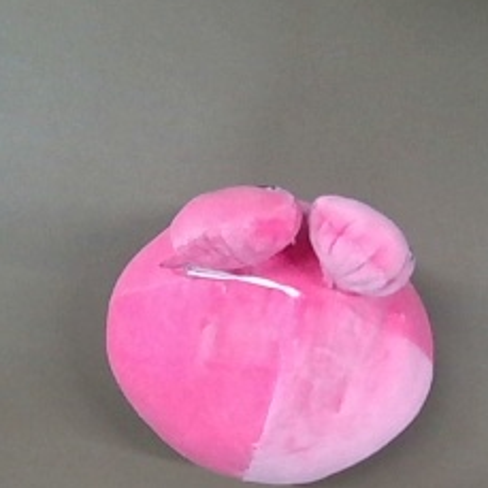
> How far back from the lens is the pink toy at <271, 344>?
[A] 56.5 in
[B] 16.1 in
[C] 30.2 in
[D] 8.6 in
[B]
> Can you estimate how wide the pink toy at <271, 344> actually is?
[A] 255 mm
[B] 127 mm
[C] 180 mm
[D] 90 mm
[C]
